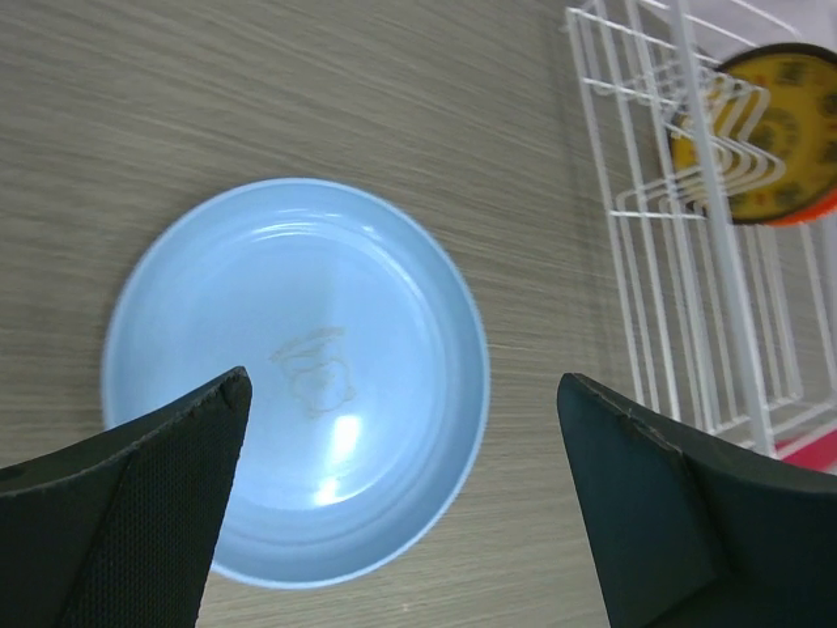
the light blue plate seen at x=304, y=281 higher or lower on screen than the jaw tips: higher
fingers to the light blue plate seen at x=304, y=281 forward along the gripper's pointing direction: 11.0 cm
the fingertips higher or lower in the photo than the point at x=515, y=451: higher
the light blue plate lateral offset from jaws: left: 5.8 cm
